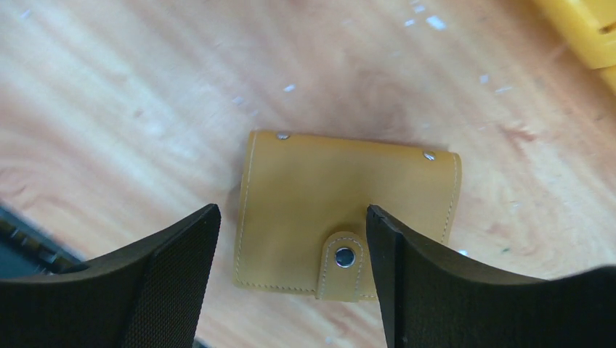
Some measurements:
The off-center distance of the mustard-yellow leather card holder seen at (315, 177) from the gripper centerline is 1.1 centimeters right.
